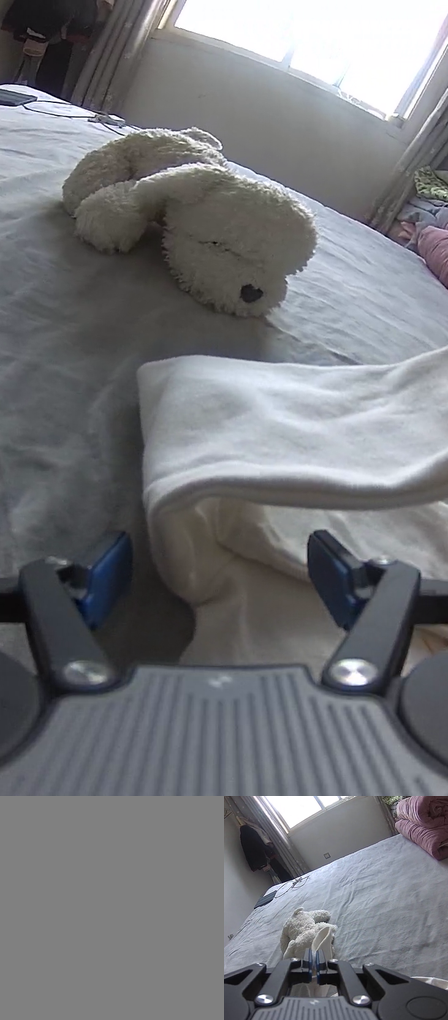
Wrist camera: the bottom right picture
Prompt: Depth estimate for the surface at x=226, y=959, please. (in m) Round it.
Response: around 0.87 m

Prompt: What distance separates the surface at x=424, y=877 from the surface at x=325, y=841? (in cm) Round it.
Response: around 198 cm

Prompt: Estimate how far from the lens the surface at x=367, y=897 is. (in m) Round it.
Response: around 0.70 m

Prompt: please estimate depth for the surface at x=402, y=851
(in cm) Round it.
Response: around 90 cm

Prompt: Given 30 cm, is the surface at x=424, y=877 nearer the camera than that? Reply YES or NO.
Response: NO

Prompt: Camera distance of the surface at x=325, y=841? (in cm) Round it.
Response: around 231 cm

